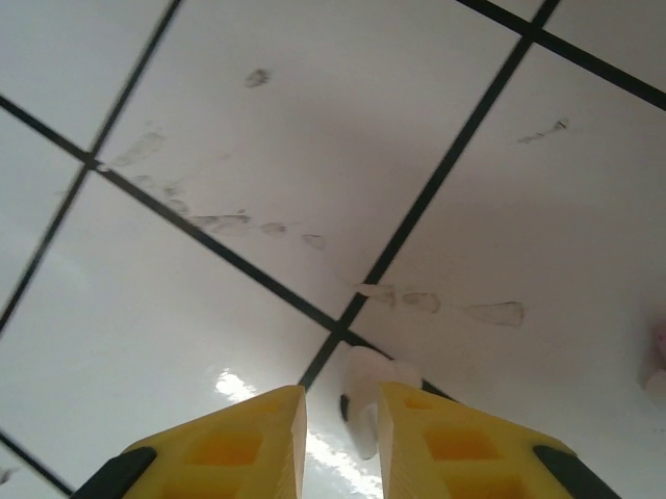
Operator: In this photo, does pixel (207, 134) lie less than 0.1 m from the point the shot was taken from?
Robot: no
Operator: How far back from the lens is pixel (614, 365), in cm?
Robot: Looks like 11.0 cm.
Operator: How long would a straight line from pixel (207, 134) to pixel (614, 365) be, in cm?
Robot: That's roughly 13.5 cm.
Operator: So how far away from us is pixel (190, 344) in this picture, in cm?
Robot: I'd say 13.1 cm.
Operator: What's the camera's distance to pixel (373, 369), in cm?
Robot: Somewhere near 11.9 cm.
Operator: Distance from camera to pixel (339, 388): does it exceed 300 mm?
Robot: no
